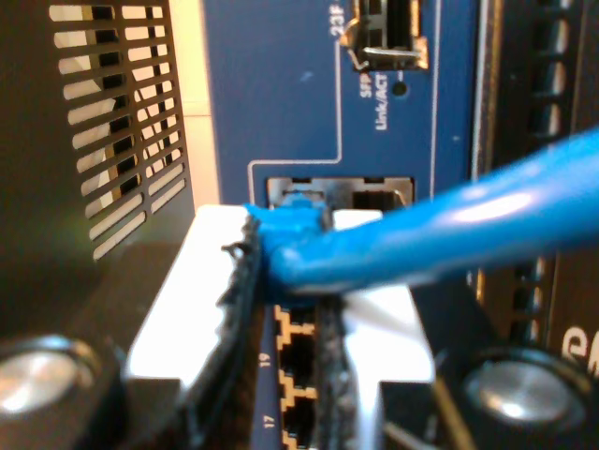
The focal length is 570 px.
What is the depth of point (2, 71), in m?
0.28
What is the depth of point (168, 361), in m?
0.07
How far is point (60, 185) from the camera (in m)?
0.33
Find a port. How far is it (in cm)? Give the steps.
Position in the image: (384, 39)
Endpoints: (342, 35), (423, 35)
Apparent size = 423 - 342 = 81 px
Actual size ~ 1.3 cm
Distance from the camera = focal length * actual size / apparent size = 570 * 1.3 / 81 = 9.1 cm
